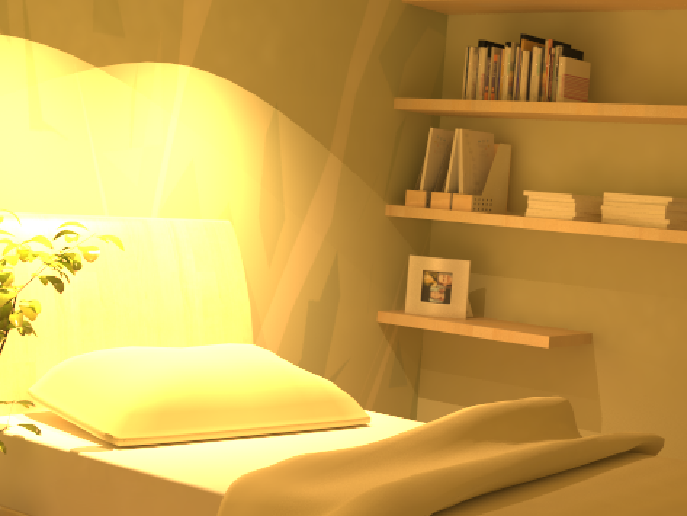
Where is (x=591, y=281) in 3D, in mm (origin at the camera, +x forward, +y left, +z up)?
(4597, -895, -84)

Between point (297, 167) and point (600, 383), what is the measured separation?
4.35 ft

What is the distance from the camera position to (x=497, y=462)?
2655 millimetres

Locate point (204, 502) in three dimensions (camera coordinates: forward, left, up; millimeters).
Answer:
(2732, 288, -507)

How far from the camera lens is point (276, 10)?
4.28 metres

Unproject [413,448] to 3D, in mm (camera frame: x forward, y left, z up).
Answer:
(2950, -160, -433)

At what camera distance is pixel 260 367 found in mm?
3446

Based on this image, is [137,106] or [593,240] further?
[593,240]

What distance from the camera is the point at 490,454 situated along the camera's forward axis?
121 inches

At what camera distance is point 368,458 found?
2831 mm

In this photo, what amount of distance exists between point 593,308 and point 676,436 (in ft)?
1.77

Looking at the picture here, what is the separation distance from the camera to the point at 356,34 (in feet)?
15.1

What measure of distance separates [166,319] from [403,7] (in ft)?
5.44

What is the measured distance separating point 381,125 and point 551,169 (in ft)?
2.13

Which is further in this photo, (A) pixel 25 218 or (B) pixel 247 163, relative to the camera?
(B) pixel 247 163

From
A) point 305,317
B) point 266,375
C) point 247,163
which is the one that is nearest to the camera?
point 266,375

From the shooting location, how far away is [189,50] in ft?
13.1

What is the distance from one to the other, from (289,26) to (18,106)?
1.11m

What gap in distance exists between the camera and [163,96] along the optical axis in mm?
3941

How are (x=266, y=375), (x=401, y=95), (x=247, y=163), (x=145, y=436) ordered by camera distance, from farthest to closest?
(x=401, y=95) > (x=247, y=163) > (x=266, y=375) > (x=145, y=436)

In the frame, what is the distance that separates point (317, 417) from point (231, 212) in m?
1.02

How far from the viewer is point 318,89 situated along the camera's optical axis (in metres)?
4.48

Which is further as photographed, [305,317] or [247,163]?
[305,317]
